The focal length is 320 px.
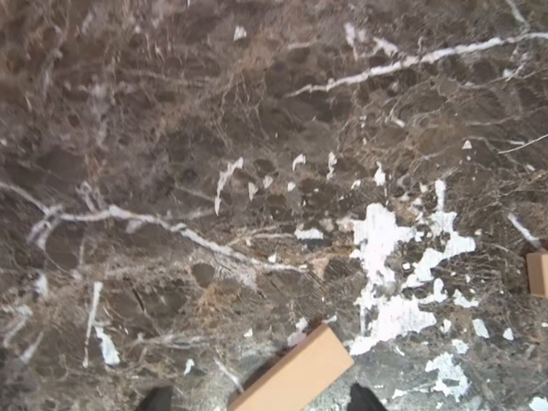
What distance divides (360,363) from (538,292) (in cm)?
13.6

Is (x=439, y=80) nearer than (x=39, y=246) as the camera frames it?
No

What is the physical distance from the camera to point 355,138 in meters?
0.24

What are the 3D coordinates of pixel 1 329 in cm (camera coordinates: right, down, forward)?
(-19.0, 8.1, 21.0)

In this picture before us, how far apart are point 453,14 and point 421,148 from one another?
103 mm

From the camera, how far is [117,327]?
0.22 metres

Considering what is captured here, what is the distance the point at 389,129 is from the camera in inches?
9.72

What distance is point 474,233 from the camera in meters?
0.24

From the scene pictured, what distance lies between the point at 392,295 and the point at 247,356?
0.370ft

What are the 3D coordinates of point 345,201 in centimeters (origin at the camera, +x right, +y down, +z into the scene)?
(5.2, -0.2, 23.8)

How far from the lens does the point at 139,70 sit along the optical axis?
238 mm

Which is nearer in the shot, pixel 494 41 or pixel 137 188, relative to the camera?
pixel 137 188

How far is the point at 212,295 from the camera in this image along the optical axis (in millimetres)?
224

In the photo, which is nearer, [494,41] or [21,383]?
[21,383]

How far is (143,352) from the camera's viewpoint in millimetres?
215

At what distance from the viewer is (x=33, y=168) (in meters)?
0.22

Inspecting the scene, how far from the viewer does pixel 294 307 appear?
22.7 centimetres

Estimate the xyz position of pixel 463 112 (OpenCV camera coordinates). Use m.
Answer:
(0.144, -0.065, 0.253)

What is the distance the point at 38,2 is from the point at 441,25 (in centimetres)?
30.5

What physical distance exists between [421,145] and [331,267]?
110mm

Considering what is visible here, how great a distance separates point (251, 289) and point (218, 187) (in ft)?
0.24
